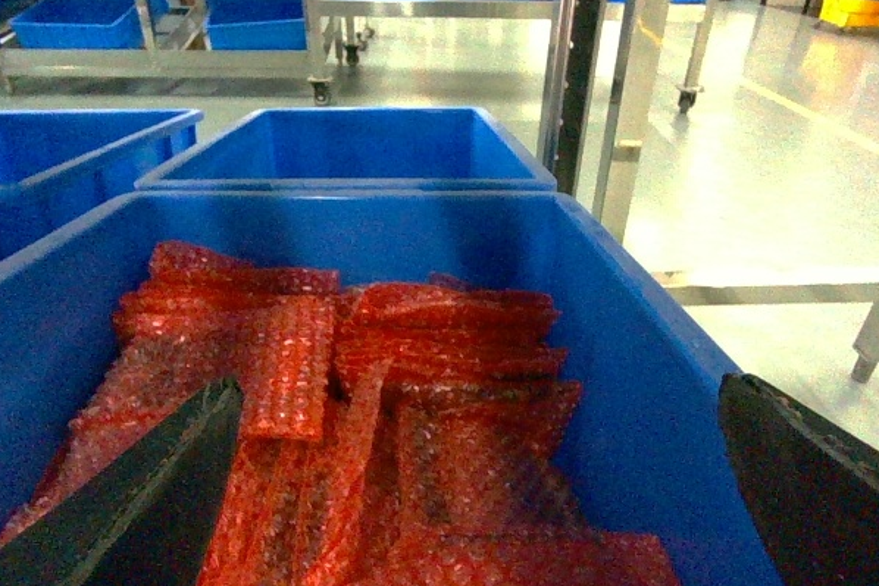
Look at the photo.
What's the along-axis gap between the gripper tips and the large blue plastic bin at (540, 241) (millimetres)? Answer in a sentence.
Along the tool axis, the large blue plastic bin at (540, 241) sits beyond the tool tip by 337 millimetres.

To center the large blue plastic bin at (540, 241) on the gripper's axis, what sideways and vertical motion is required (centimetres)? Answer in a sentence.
The gripper should go 7.8 centimetres to the right and 14.6 centimetres down.

